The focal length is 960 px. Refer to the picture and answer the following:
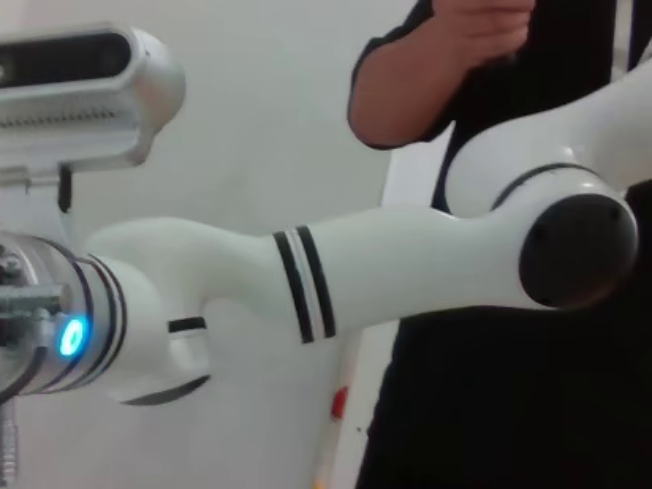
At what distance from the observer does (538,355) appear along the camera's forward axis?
2.945ft

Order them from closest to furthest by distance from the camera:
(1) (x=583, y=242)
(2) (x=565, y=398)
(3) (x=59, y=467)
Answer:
(1) (x=583, y=242) → (2) (x=565, y=398) → (3) (x=59, y=467)

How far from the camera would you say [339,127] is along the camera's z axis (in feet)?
4.754

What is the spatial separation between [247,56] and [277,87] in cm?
6.4

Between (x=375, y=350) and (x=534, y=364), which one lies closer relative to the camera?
(x=534, y=364)

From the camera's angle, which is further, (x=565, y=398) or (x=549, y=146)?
(x=565, y=398)

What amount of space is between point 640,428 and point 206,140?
2.498ft

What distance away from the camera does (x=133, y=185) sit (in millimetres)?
1374

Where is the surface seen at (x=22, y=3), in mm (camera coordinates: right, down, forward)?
(-420, -334, 1318)

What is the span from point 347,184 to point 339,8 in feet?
0.852

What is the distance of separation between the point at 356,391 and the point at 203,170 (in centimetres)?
40.8

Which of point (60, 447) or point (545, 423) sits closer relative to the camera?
point (545, 423)

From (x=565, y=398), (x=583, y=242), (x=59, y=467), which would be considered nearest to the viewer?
(x=583, y=242)

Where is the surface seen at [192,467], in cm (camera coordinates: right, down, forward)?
(-19.5, 32.7, 139.8)

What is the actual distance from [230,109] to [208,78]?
5.6cm

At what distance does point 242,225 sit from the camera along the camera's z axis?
55.89 inches

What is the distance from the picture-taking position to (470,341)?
938mm

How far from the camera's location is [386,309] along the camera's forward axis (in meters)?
0.573

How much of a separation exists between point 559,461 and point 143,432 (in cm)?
68.6

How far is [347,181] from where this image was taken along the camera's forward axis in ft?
4.781

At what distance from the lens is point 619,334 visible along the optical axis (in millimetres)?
861

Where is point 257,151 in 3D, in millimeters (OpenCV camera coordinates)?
(-101, -138, 1419)

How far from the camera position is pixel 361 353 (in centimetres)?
146.7
